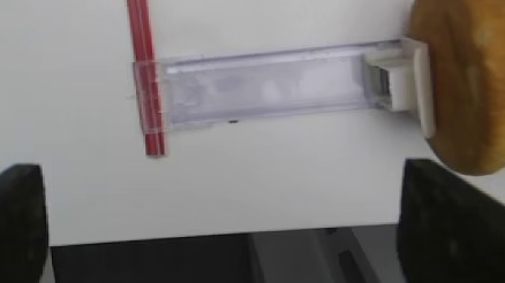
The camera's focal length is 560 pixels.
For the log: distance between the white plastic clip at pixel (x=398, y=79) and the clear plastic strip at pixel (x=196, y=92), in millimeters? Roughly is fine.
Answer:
105 mm
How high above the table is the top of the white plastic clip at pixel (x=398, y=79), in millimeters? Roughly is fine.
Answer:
60 mm
